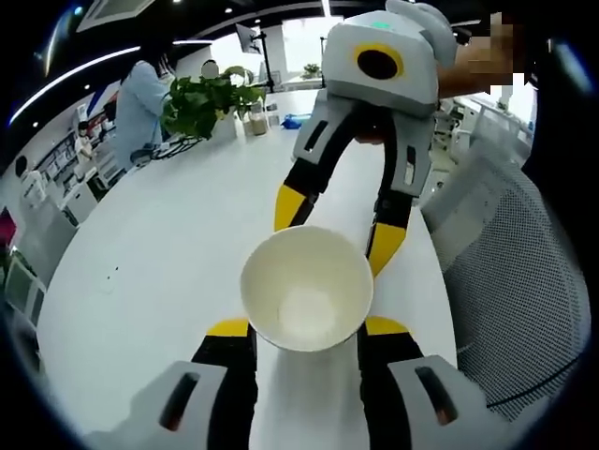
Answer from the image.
**how far apart the point at column 305, row 161 and the point at column 266, row 168
Report lengths in cm. No need to be exact.**
35

**What's the depth to the point at column 305, row 161 (cm)? No need to be exact.**
14

**Of the point at column 412, row 118 and the point at column 169, row 149, which lies nearer to the camera?**
point at column 412, row 118

**How far does the camera sit from the point at column 266, row 168 (cm)? No need to be exact.**
46

